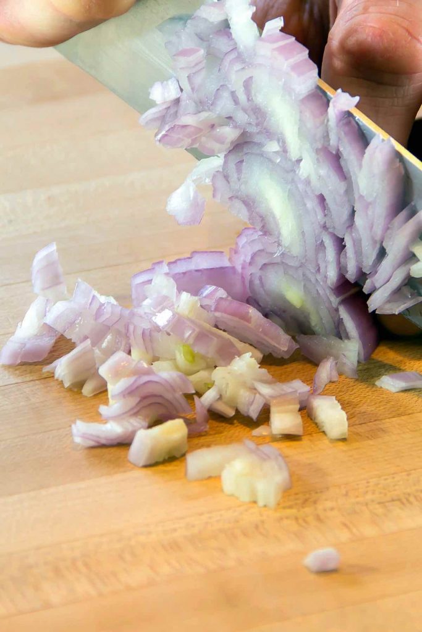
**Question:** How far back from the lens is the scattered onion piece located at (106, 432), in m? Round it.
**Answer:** 0.26 metres

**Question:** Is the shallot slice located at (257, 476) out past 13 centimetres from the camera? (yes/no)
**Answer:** yes

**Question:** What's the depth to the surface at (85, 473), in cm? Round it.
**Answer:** 26 centimetres

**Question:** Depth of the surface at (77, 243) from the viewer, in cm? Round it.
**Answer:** 34 centimetres

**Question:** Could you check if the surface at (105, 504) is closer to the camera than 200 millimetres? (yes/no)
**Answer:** no

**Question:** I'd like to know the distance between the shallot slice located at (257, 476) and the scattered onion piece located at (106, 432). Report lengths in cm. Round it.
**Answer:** 3 centimetres

